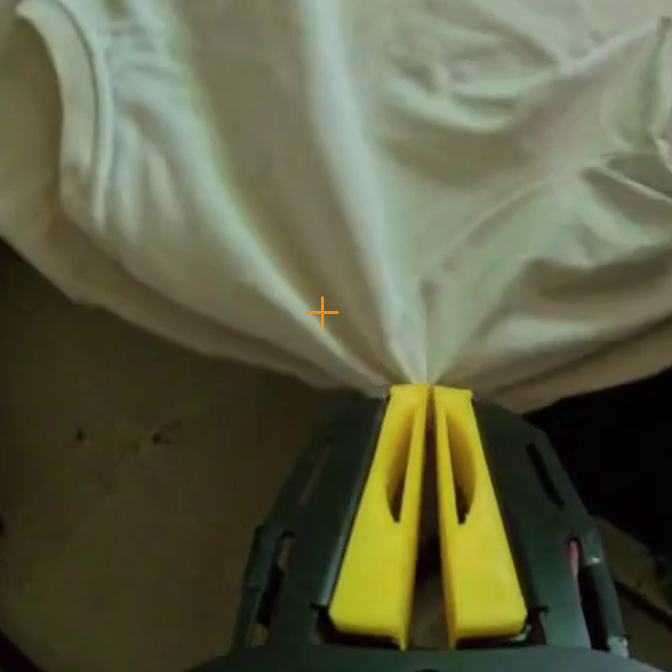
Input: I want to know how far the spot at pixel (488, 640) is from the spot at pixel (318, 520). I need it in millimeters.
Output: about 42 mm
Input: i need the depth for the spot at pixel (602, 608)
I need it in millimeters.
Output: about 46 mm
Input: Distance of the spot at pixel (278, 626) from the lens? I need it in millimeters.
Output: about 56 mm
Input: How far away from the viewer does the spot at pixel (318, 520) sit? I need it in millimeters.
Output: about 75 mm
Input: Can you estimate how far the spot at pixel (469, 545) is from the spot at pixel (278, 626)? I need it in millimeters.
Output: about 40 mm
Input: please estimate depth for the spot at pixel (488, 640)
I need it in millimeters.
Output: about 49 mm
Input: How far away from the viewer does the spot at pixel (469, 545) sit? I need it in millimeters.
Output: about 64 mm
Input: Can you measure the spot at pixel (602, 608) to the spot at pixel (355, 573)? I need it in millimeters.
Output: about 48 mm
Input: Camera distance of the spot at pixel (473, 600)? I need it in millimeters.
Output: about 53 mm
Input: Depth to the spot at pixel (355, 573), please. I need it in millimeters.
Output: about 63 mm
